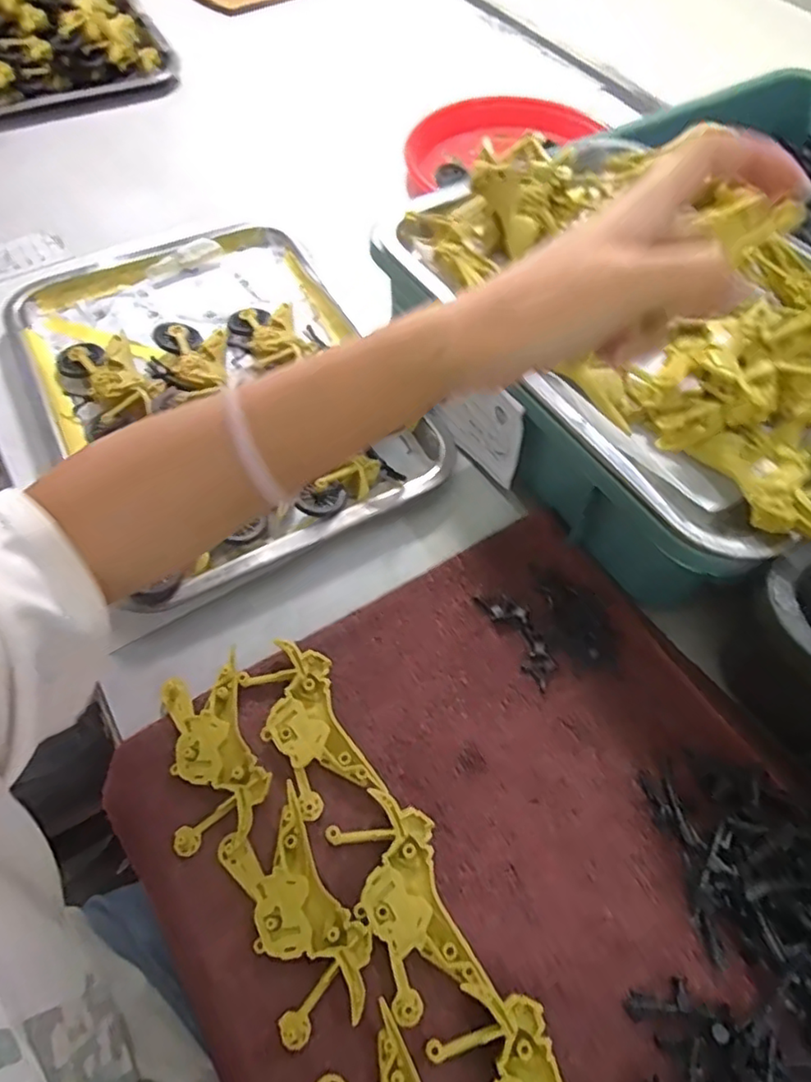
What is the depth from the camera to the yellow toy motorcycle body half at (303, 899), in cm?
30.8
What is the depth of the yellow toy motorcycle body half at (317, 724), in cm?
35.5
